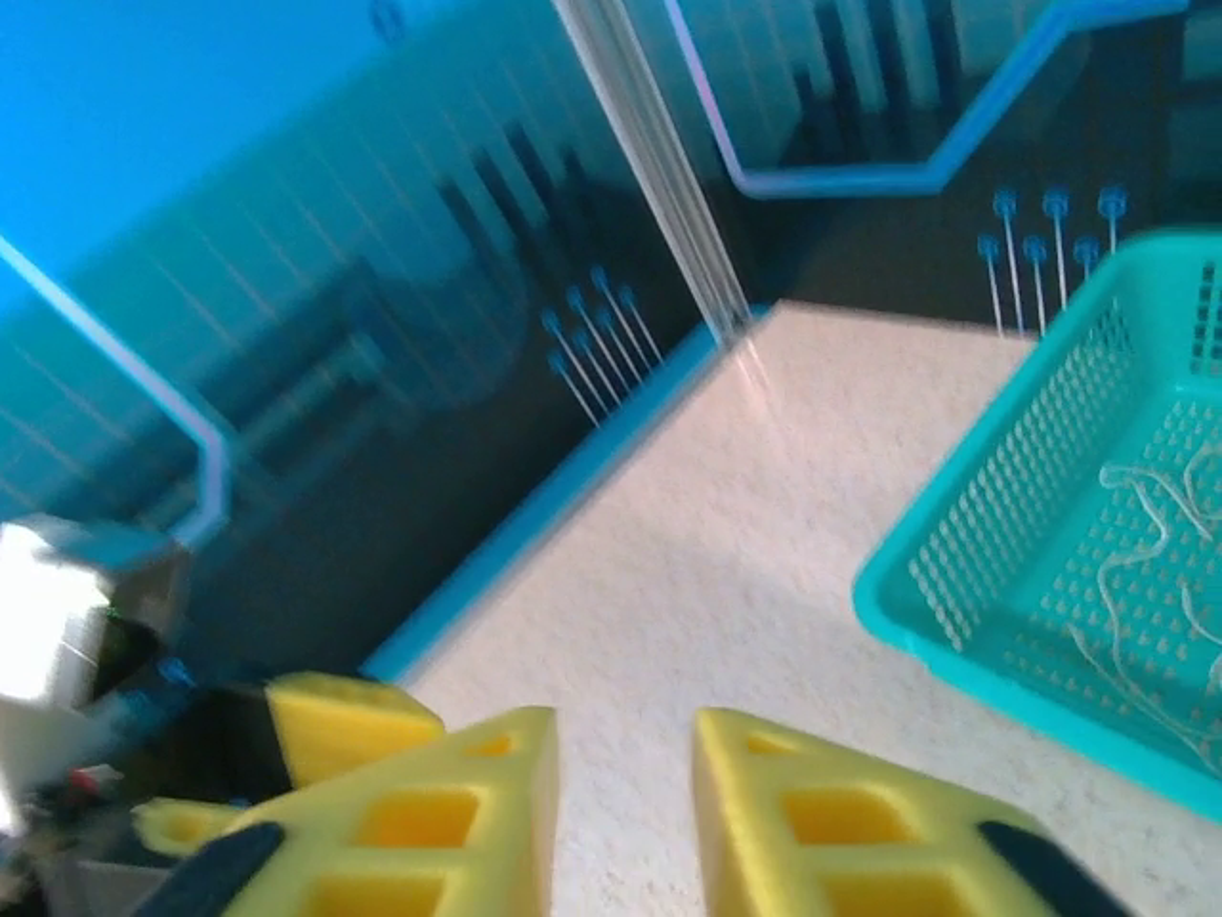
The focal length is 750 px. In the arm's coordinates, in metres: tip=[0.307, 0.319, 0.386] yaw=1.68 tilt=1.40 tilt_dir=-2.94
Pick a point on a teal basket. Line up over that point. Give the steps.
Teal basket: pixel (993, 554)
Going straight down, the gripper lands: below the picture
Offset right in the picture ≈ 0.095 m
Offset up in the picture ≈ 0.273 m
Picture right, in the arm's axes = (cos(yaw), sin(yaw)) = (cos(1.68), sin(1.68)) = (-0.109, 0.994)
Picture up, in the arm's axes = (-sin(yaw), cos(yaw)) = (-0.994, -0.109)
Move = offset right × picture right + offset up × picture up = 0.095 × (-0.109, 0.994) + 0.273 × (-0.994, -0.109) = (-0.282, 0.065) m
New position = tip + move = (0.307, 0.319) + (-0.282, 0.065) = (0.025, 0.384) m
Distance to move = √((-0.282)² + 0.065²) = 0.289 m
Lined up before moving (within 0.02 m)? 0.289 ≥ 0.02, so no
